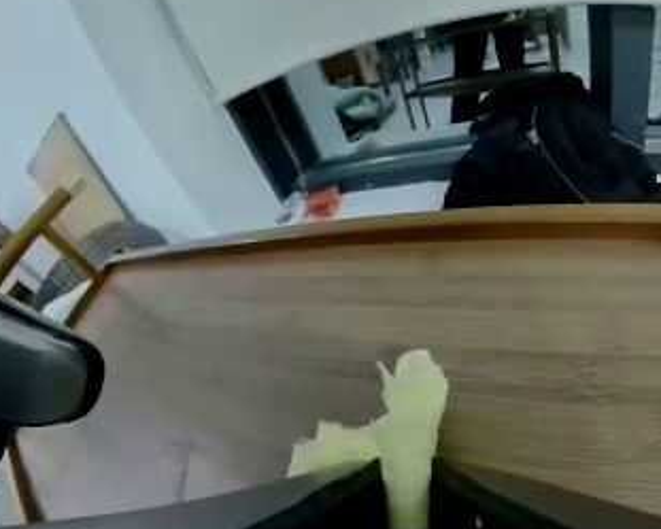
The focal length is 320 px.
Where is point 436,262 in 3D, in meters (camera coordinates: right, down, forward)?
(0.057, -0.002, 0.167)

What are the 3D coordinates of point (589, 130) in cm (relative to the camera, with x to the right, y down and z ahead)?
(44.9, -26.2, 44.9)

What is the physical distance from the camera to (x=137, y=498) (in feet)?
0.521

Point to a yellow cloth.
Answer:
[404, 402]

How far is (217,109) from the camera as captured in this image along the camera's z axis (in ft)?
2.751

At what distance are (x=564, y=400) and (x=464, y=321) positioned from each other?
0.182ft

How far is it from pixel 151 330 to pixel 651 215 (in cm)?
36.0

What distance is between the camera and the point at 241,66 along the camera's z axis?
28.30 inches

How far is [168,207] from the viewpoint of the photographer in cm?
85.8

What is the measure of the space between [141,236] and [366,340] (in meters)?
0.911

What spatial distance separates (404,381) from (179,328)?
7.99 inches

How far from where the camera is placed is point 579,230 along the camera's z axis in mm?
129

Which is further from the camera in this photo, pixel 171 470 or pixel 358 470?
pixel 171 470

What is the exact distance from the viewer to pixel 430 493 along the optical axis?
81 mm

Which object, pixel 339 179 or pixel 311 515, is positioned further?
pixel 339 179

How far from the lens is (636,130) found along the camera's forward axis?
43.0cm

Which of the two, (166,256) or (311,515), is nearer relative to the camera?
(311,515)

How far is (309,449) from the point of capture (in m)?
0.122
